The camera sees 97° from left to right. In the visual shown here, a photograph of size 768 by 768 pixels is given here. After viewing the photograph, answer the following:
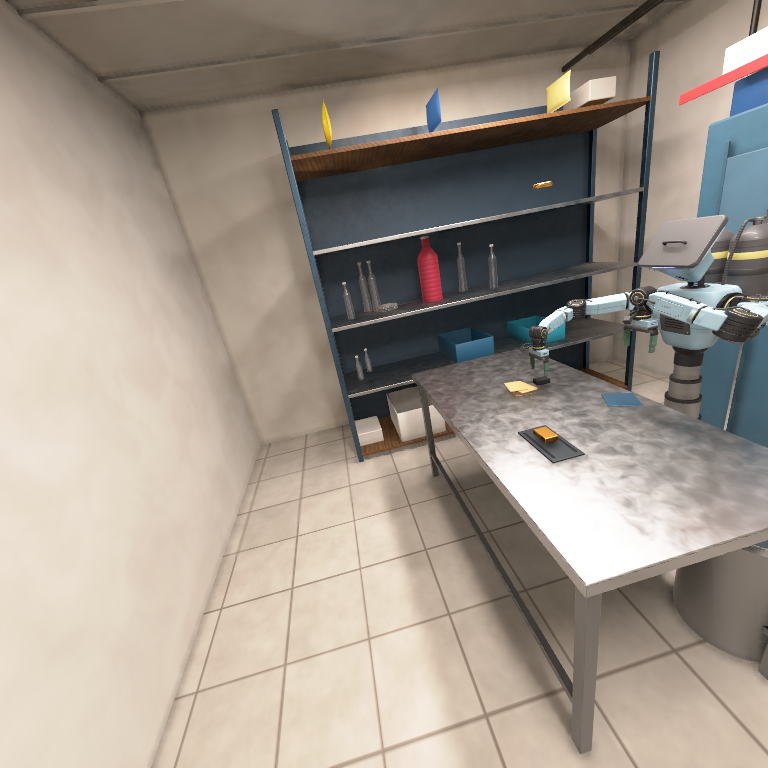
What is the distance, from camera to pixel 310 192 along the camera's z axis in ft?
9.209

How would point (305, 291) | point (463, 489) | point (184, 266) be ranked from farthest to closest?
point (305, 291) > point (184, 266) > point (463, 489)

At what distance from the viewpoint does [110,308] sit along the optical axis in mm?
1721

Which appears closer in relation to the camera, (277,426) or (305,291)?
(305,291)

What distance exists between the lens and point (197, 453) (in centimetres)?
225.4

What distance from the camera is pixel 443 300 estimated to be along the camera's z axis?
284.8cm

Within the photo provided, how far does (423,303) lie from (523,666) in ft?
7.858

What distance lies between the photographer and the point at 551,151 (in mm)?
3020

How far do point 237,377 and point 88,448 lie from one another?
2045 mm

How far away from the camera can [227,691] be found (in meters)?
1.511

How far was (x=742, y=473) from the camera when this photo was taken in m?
1.033

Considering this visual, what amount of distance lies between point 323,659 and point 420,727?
19.84 inches

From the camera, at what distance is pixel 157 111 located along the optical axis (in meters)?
2.613

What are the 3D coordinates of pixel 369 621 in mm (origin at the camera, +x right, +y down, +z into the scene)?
(-72, 1180, 1683)

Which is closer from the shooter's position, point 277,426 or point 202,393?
point 202,393

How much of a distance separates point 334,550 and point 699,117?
4.205m

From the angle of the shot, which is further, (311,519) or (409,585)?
(311,519)

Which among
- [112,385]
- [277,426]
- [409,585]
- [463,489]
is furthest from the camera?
[277,426]

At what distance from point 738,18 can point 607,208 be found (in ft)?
4.446

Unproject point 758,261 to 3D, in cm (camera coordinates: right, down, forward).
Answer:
(150.9, -49.4, 136.5)

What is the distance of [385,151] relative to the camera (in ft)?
7.835

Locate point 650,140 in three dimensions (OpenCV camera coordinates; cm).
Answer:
(198.3, -181.2, 252.0)

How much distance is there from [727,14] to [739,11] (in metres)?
0.080
